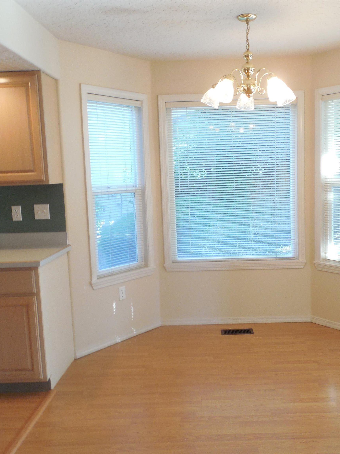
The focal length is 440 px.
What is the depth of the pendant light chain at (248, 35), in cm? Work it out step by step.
Edge pixels: (247, 20), (247, 51)
Real size ≈ 20.7 cm
Apparent size = 51 - 20 = 31 px
Depth = focal length × real size / apparent size = 440 × 20.7 / 31 = 293.8 cm
